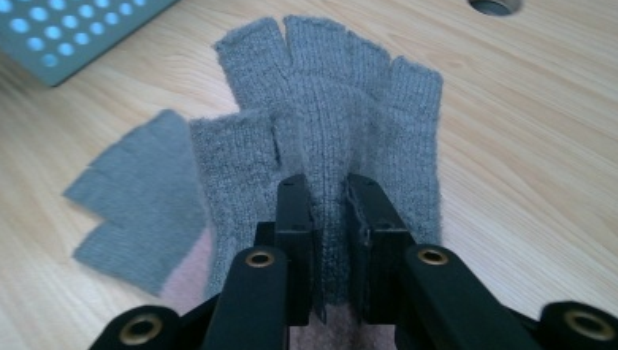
Q: how far away is the grey fingerless glove @ 335,114 from the camera in this shot
(Unit: inches)
If something is missing from the image, reply None.
A: 5
Q: Work out how far the surface at 143,95 is from the camera's viewpoint. (Unit: inches)
A: 11
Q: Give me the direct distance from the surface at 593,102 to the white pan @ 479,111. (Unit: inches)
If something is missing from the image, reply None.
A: None
